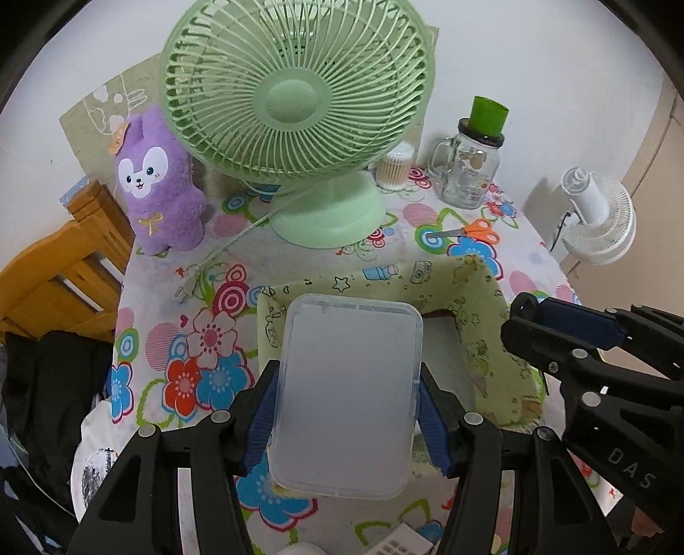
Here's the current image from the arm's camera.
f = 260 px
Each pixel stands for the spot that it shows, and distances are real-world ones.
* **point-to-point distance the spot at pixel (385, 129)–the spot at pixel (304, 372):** 7.5 in
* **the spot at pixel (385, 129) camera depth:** 7.0 in
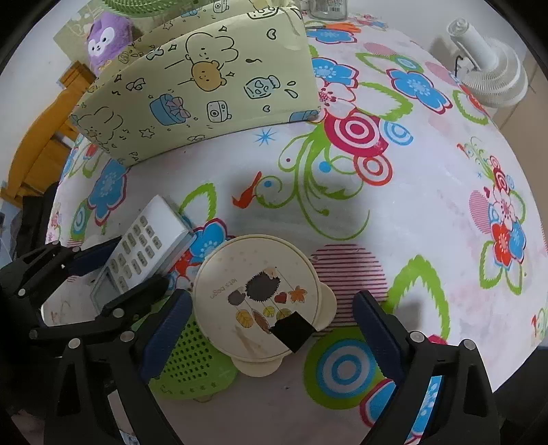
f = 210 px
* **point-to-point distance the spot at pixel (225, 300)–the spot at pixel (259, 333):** 1.1 in
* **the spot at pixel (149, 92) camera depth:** 4.0 in
